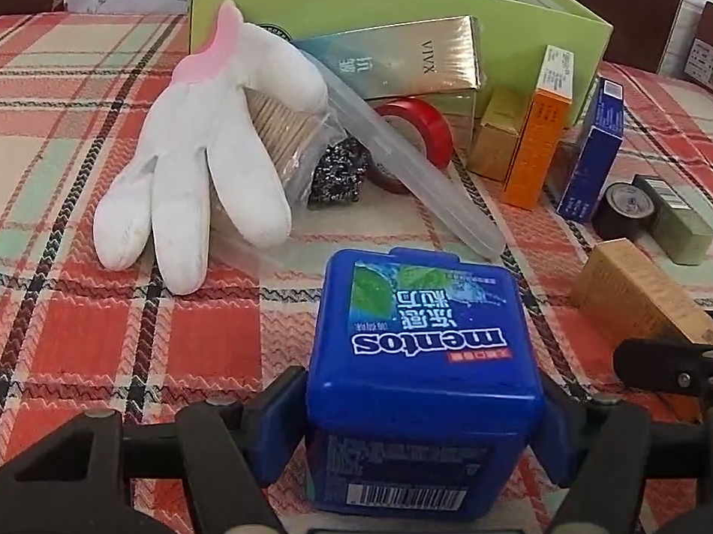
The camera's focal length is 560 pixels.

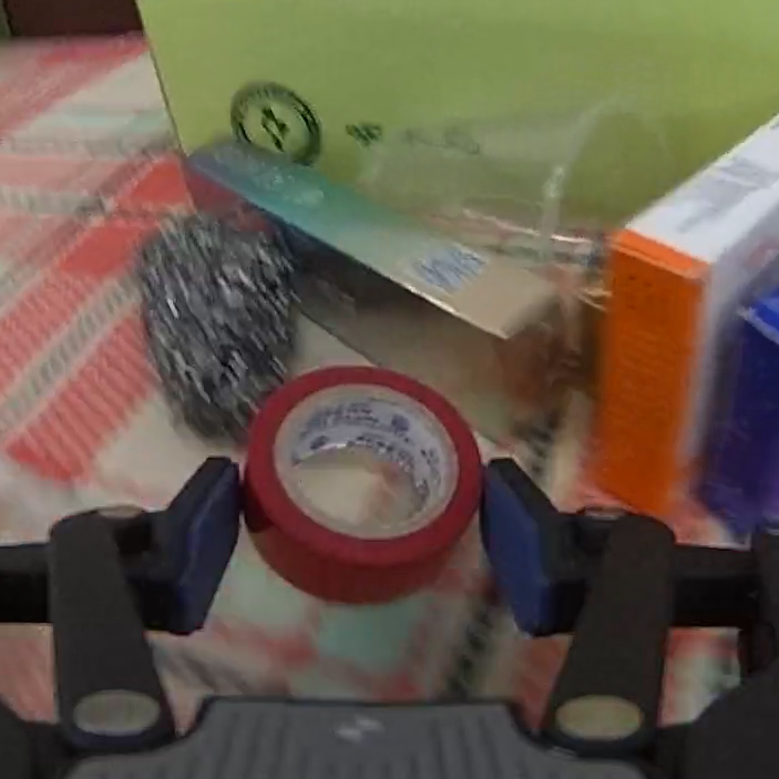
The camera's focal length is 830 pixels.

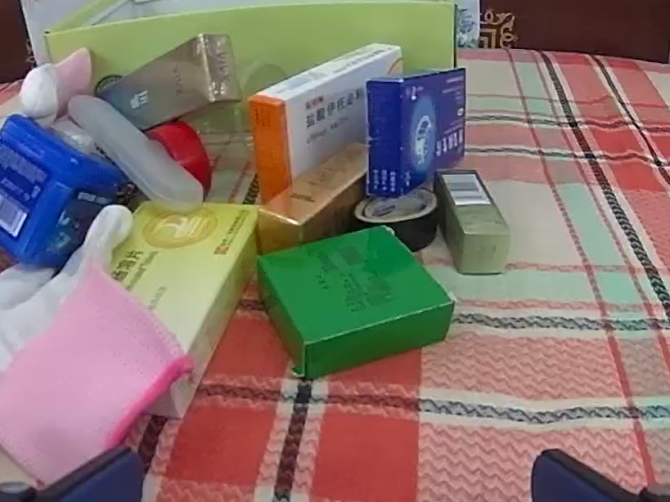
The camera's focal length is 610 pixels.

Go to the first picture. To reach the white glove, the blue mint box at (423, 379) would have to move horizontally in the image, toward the left.
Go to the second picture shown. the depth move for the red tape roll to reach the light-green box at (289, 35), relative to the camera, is farther
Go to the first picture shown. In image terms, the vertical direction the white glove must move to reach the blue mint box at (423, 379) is down.
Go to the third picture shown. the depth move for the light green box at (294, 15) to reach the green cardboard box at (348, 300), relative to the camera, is closer
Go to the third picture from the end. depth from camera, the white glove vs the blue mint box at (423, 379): farther
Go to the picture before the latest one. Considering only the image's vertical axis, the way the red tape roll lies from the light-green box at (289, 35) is down.
